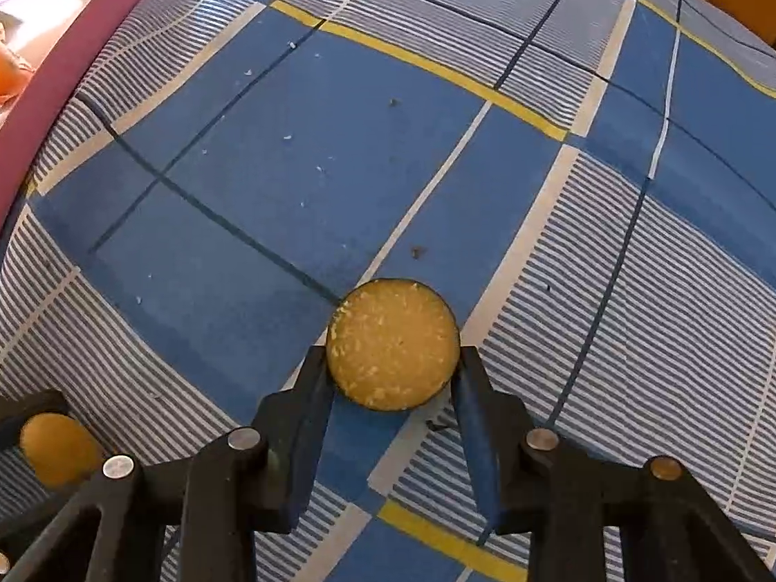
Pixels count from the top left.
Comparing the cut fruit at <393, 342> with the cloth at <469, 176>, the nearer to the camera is the cut fruit.
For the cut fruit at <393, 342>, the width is 3.5 cm.
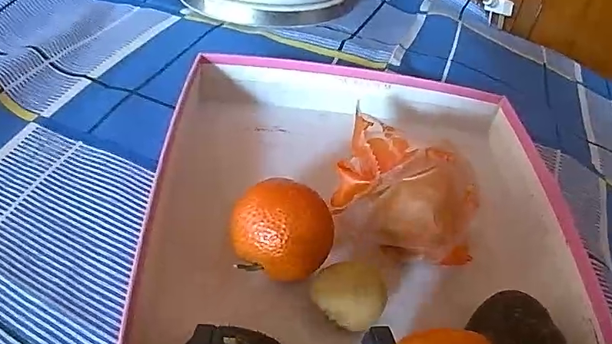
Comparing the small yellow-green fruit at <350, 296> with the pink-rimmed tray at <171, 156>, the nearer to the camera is the small yellow-green fruit.
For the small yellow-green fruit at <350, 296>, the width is 2.9 cm.
